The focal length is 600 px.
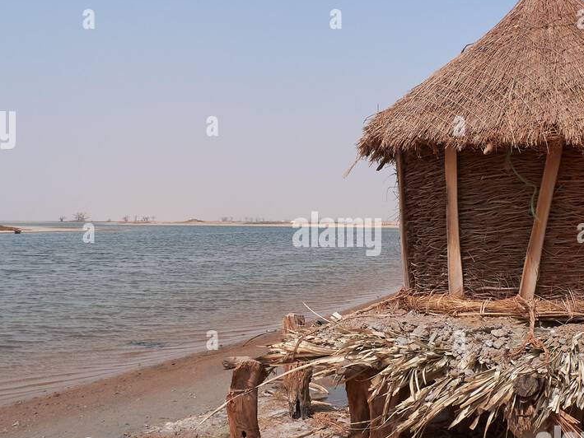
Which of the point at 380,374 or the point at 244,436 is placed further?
the point at 244,436

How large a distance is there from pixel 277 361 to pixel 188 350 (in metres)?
9.90

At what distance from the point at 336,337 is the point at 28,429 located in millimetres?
6380

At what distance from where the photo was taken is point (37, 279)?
102 ft

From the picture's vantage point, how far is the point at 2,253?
170ft

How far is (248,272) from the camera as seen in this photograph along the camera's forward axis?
36749 millimetres

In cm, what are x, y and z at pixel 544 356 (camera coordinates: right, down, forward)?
(209, 113, 472)

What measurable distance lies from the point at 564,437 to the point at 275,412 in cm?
567

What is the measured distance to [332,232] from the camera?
8582mm

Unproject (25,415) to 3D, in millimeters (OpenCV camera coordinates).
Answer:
(-4481, 3339, 10192)

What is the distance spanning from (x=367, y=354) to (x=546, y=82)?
3121 millimetres

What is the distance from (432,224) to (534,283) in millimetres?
1229

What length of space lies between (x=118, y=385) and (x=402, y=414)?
7.77 meters

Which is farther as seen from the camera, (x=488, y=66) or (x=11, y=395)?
(x=11, y=395)

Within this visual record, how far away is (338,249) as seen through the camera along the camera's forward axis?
7702 cm

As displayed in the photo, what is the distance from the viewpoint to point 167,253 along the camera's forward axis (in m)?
54.8

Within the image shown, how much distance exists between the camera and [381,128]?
6306 mm

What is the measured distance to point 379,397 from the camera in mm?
5770

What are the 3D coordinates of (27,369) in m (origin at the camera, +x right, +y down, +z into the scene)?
(-5.75, 3.31, 13.25)

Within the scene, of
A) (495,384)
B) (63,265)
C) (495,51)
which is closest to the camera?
(495,384)

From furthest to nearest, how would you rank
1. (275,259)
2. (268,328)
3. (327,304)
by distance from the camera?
(275,259) → (327,304) → (268,328)

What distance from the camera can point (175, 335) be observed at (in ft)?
56.7
